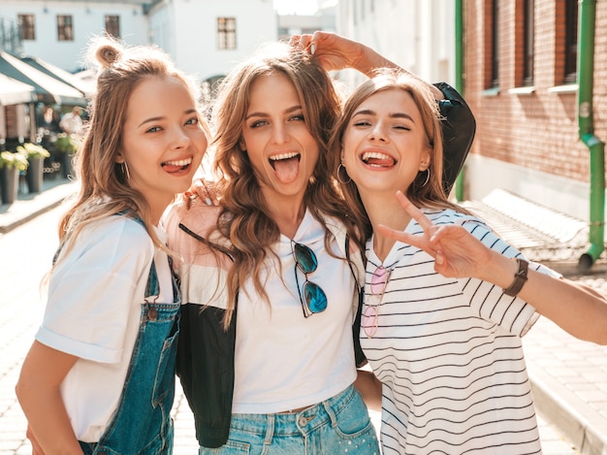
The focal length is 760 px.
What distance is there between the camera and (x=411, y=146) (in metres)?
2.63

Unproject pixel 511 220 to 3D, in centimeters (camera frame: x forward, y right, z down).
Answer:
(998, 275, -9)

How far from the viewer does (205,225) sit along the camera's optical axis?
2576 mm

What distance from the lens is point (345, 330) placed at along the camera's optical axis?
2.57m

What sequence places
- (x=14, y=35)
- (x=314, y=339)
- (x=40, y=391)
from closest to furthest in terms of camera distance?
(x=40, y=391), (x=314, y=339), (x=14, y=35)

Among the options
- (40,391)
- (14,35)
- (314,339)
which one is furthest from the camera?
(14,35)

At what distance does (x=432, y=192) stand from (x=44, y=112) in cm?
2916

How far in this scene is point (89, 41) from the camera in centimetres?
304

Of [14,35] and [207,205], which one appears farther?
[14,35]

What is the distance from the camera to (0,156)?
15.9 m

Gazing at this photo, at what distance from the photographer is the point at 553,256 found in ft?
28.4

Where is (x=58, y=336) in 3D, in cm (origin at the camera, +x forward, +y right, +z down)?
(204, -66, 29)

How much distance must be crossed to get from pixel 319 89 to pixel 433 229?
909mm

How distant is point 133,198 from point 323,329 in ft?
2.42

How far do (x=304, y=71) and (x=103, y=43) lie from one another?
73cm

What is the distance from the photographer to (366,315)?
2508 millimetres

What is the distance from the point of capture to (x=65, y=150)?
2273 cm

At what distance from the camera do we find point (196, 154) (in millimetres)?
2578

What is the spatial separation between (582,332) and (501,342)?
258 mm

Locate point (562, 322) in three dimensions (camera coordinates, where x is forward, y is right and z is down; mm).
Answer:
(2100, 721, 264)

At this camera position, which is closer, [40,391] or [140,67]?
[40,391]

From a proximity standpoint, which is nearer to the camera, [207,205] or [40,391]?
[40,391]

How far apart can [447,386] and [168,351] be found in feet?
2.81
